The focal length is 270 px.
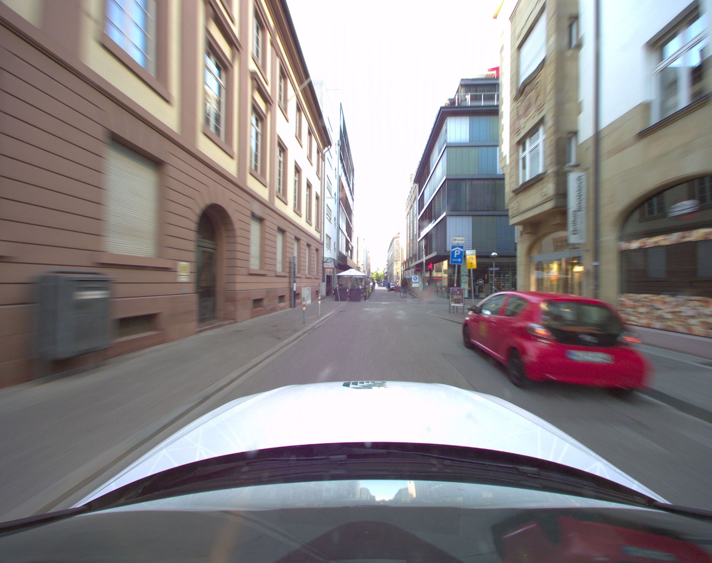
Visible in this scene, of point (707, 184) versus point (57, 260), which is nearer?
point (57, 260)

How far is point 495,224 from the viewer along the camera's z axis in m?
23.7

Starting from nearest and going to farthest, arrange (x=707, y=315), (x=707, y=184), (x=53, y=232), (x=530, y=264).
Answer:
(x=53, y=232) < (x=707, y=315) < (x=707, y=184) < (x=530, y=264)

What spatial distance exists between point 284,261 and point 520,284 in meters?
11.5

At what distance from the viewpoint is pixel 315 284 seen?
20.9 metres

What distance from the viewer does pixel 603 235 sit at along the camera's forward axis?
7.68 m

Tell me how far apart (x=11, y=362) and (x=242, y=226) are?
6736 millimetres

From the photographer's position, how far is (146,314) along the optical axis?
18.1 ft

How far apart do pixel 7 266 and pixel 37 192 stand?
1082 mm

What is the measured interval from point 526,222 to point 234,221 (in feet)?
36.7

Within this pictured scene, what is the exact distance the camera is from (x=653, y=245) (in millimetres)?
6516

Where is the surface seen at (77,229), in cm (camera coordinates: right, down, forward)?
(-451, -79, 423)

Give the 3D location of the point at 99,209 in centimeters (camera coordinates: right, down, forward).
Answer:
(-450, -120, 458)

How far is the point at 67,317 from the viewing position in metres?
3.69

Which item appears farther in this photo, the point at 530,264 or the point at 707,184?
the point at 530,264

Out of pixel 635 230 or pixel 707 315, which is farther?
pixel 635 230

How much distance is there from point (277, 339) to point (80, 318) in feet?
12.6

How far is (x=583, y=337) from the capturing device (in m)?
3.73

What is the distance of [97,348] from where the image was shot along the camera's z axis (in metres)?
4.02

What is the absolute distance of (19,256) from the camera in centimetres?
354

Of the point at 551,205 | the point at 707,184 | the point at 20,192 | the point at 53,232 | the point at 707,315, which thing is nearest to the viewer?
the point at 20,192

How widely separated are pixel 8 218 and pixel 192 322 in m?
3.94

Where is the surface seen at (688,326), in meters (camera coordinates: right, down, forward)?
(7.05, 0.99, 5.73)
